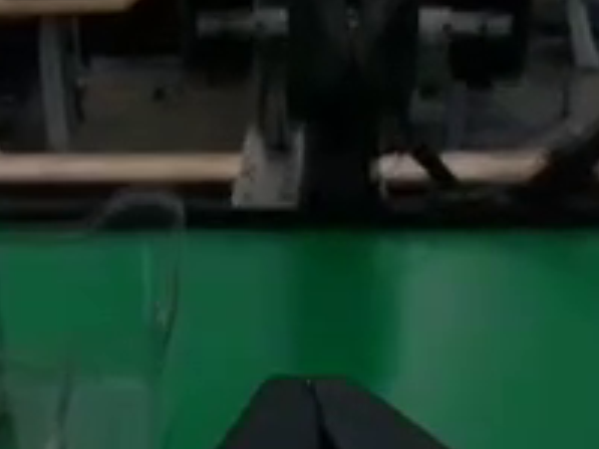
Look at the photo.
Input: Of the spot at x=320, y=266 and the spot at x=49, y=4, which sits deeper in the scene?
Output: spot at x=49, y=4
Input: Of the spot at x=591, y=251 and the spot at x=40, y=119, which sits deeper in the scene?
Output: spot at x=40, y=119
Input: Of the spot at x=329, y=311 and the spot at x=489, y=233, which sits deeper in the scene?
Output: spot at x=489, y=233
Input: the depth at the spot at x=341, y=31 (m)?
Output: 0.51
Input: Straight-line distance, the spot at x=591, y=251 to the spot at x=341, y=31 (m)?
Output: 0.29
